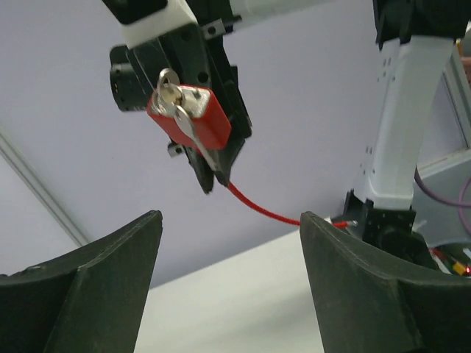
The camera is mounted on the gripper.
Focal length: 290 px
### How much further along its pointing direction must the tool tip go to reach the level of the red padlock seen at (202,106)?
It's 27 millimetres.

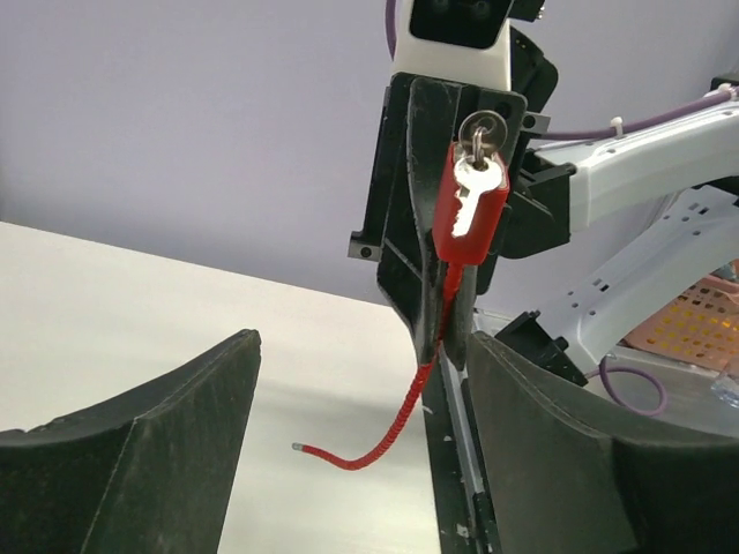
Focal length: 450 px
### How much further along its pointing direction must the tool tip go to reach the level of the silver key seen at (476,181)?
It's 33 millimetres.

